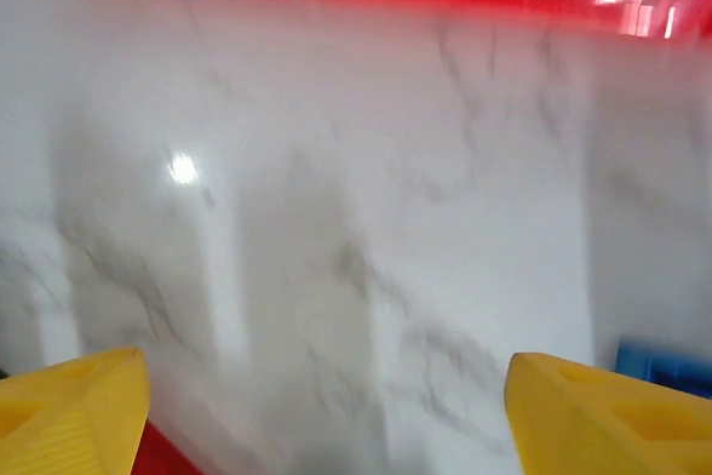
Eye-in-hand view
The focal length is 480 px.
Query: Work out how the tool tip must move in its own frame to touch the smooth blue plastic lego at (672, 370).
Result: 9.7 centimeters right, 2.9 centimeters down, 3.1 centimeters forward
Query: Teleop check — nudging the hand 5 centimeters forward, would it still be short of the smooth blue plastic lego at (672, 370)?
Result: no
